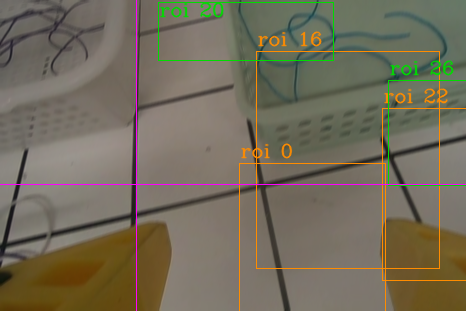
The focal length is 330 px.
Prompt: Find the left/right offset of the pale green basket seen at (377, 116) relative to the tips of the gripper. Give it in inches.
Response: Right by 2.8 inches

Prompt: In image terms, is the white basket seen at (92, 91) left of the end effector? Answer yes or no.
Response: Yes

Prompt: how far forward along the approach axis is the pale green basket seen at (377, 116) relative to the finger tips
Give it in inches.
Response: Approximately 5.2 inches

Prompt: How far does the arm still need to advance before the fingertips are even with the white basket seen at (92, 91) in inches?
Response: Approximately 5.4 inches

